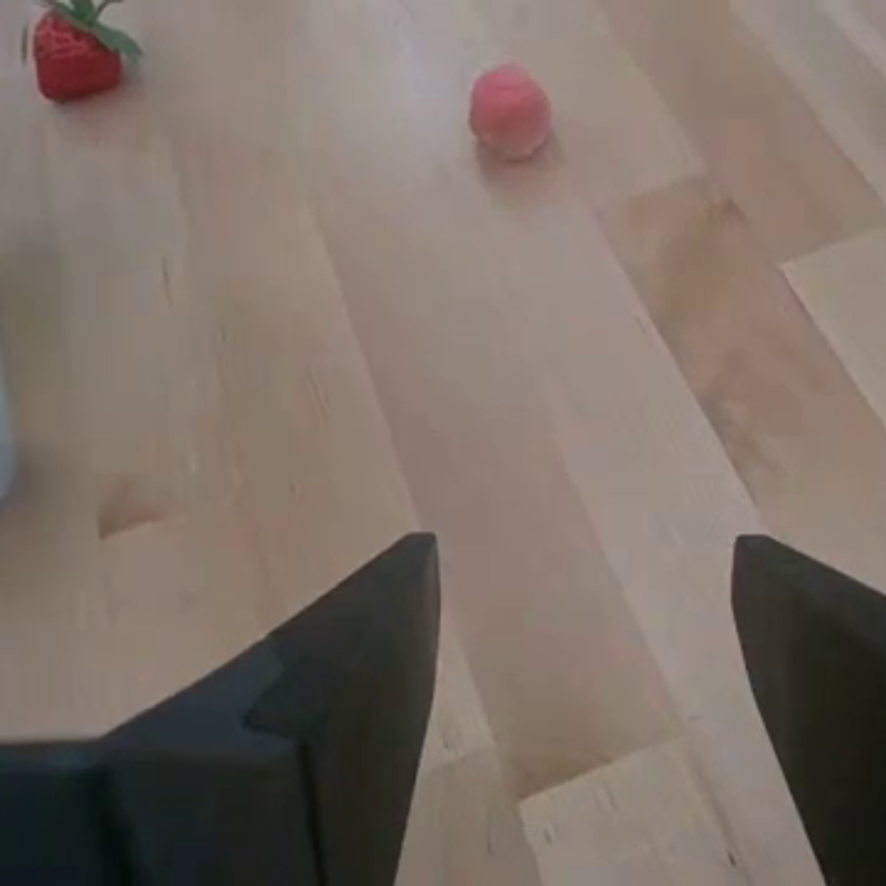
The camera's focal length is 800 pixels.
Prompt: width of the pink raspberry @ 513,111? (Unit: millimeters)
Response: 29 mm.

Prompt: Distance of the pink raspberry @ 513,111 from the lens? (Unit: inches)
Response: 11.2 in.

